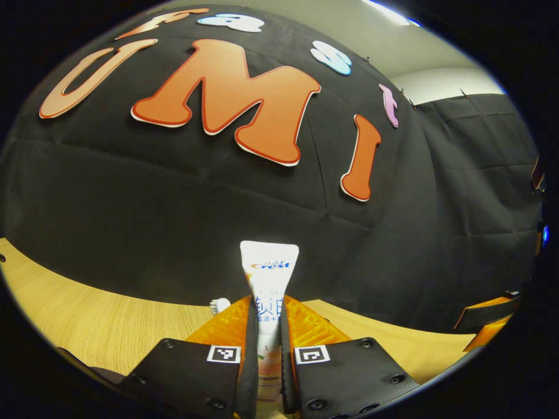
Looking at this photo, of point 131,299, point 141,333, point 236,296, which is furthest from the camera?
point 236,296

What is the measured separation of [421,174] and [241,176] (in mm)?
819

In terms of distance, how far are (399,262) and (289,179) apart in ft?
1.832

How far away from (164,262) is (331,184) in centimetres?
47.6

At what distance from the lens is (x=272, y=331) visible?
0.292 feet

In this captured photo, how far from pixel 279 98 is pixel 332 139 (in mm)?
203

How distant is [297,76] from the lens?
38.3 cm

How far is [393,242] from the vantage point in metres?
0.653

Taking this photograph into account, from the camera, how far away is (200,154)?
317mm

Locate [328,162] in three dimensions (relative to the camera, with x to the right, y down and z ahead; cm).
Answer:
(13.8, -14.9, 49.0)

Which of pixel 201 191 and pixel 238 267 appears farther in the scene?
pixel 238 267

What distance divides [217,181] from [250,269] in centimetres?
26.7

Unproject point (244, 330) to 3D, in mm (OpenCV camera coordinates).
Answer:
(-18, 76, 81)

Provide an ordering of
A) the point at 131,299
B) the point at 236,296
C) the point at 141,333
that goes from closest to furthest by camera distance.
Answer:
the point at 141,333
the point at 131,299
the point at 236,296

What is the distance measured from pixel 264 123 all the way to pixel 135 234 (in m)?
0.371

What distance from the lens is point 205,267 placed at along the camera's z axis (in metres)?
0.365

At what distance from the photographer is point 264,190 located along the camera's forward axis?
0.406m

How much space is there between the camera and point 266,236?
434 millimetres

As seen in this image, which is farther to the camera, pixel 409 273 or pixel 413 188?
pixel 413 188

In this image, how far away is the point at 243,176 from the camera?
1.226ft

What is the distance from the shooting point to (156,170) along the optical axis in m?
0.279

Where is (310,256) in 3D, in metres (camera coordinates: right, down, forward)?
(0.091, 0.157, 0.526)
